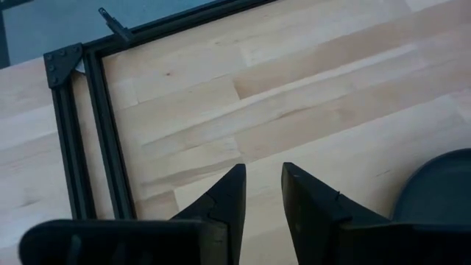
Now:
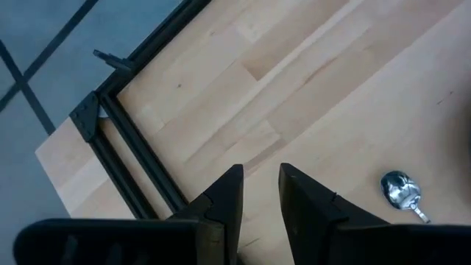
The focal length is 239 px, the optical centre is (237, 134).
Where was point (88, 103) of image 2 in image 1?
[70, 52]
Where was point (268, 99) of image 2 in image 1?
[243, 118]
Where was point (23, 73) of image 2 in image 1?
out of view
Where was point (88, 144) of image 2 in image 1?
[50, 90]
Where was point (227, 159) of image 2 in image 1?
[183, 158]
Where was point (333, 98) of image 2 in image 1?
[297, 139]
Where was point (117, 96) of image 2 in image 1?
[103, 58]
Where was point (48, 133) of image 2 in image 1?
[0, 70]
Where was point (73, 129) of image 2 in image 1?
[42, 69]
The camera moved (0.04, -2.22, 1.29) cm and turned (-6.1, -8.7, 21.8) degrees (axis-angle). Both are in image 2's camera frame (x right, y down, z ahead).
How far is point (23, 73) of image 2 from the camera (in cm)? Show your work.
In image 1: out of view, so can't triangulate
Depth ≈ 161.7 cm
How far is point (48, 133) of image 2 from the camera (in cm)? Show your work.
In image 1: (0, 70)
Lens distortion: small
Corrected for the turn = (0, 70) rotated by (6.1, 8.7, -21.8) degrees = (50, 130)
Disparity in y = 130 - 133 = -3 px, too small to triangulate
Depth ≈ 150.6 cm
